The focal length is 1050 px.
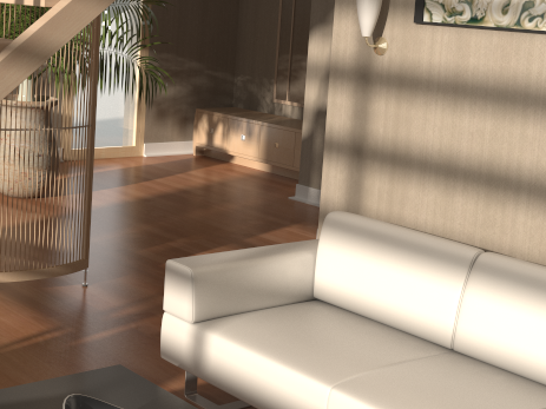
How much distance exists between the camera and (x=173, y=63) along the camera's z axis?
9.83 meters

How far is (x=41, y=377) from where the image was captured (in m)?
4.24

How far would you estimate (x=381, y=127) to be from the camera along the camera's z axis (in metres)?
4.59

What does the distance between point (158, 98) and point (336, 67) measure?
523 centimetres

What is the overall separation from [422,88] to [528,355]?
131cm

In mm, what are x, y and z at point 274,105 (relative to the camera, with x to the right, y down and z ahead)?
(11, -946, 9986)

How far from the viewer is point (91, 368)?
4395 millimetres

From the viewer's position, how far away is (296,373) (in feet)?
11.5

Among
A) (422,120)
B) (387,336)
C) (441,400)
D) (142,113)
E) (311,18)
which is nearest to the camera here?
(441,400)

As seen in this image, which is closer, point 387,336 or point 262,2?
point 387,336

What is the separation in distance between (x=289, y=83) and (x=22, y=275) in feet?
16.5

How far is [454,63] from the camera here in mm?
4275

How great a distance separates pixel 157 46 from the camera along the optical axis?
9665 millimetres

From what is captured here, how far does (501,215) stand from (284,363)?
1.17 meters

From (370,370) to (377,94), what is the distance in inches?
58.6

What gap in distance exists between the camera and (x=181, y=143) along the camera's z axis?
10.1m

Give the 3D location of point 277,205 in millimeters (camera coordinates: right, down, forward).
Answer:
(32, 6, 8000)

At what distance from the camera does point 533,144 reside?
4049 millimetres

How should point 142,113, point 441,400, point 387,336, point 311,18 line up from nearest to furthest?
1. point 441,400
2. point 387,336
3. point 311,18
4. point 142,113

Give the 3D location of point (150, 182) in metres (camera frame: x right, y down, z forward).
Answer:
(-1.01, -0.18, 8.55)

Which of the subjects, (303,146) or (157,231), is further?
(303,146)

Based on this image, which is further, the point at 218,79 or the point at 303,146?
the point at 218,79

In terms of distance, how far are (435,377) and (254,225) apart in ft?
12.7
